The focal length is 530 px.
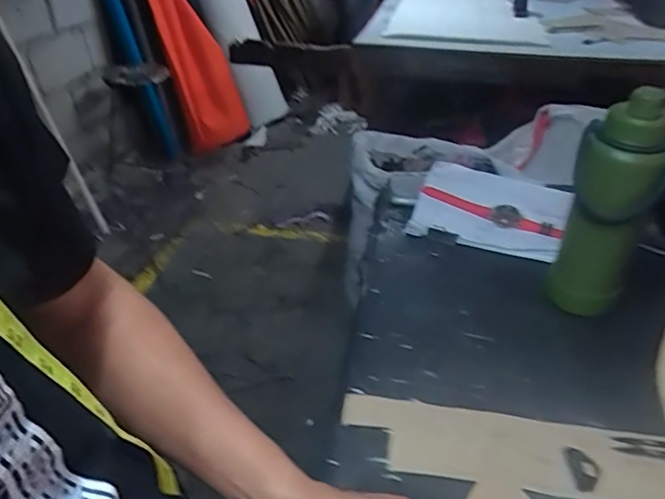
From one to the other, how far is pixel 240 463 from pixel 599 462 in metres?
0.371

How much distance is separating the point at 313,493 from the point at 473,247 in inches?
21.13

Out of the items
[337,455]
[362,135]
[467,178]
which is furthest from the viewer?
[362,135]

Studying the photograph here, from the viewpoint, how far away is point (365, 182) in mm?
1173

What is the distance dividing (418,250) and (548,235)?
0.217 m

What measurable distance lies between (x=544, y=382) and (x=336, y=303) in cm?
147.4

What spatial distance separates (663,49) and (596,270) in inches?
88.85

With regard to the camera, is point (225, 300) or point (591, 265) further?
point (225, 300)

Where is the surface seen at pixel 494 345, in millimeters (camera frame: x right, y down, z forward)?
(212, 124, 682)

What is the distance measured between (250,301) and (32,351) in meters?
2.123

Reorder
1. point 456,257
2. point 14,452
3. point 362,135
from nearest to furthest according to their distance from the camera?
point 14,452 → point 456,257 → point 362,135

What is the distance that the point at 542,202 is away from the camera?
3.063ft

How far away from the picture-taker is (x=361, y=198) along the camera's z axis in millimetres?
1195

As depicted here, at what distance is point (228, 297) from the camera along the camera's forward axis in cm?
239.7

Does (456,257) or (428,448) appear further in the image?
(456,257)

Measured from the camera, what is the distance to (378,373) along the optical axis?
0.626m

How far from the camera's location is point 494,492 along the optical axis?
1.670 feet

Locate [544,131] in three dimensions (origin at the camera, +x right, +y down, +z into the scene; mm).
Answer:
(554, -308, 1366)

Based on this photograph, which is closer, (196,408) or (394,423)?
(196,408)

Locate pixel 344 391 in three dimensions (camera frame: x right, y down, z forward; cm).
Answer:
(1.5, 16.4, 61.4)

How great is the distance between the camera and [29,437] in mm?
238

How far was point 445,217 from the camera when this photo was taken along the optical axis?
3.047ft

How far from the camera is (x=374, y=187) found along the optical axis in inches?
44.93
